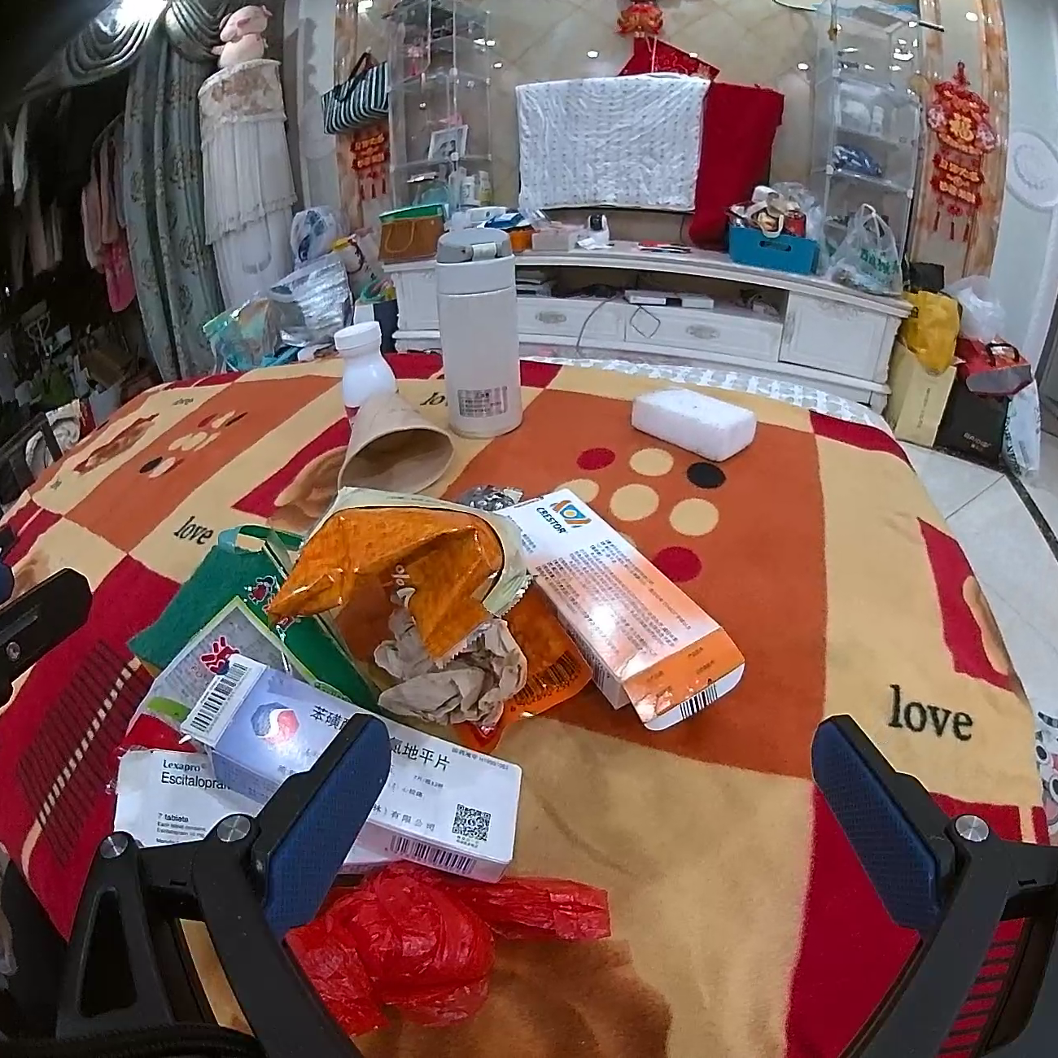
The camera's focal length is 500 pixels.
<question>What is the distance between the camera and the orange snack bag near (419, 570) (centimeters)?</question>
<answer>17.0 cm.</answer>
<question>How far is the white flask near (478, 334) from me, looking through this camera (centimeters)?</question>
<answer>34.6 cm.</answer>
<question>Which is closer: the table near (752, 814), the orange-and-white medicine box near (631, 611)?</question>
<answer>The table.</answer>
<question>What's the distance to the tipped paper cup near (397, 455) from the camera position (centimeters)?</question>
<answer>36.4 cm.</answer>
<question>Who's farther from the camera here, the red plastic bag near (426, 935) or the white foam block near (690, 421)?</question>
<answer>The white foam block.</answer>
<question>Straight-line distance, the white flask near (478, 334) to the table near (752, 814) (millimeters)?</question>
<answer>361 mm.</answer>
